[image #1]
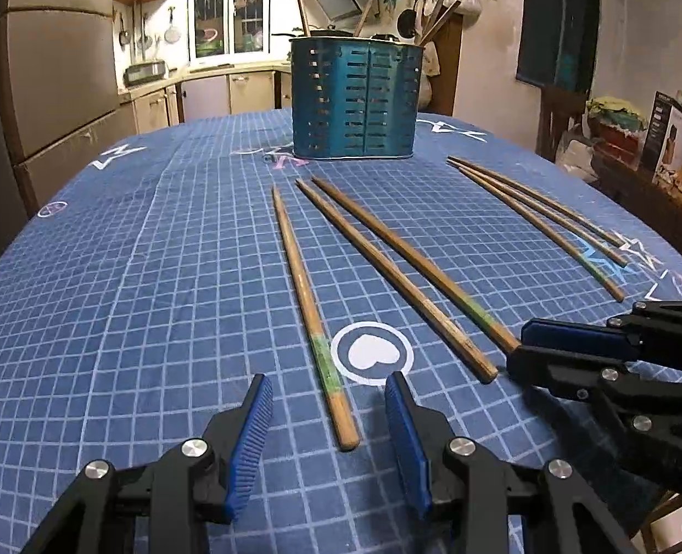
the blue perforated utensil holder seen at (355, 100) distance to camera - 326 mm
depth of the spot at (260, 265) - 195 mm
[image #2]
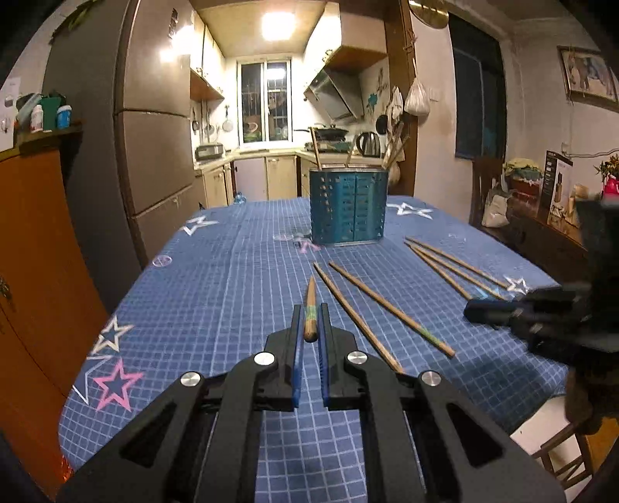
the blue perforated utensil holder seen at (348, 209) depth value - 414 mm
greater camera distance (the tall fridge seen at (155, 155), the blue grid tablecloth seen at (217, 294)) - the tall fridge
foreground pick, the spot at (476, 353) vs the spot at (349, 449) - the spot at (349, 449)
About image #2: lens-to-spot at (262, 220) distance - 590 mm
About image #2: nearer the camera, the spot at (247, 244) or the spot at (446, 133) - the spot at (247, 244)
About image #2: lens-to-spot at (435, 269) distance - 349 mm
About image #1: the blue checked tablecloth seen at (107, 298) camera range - 166 mm
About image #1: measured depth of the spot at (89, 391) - 116 mm
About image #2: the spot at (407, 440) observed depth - 43 mm
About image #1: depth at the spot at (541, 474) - 62 mm
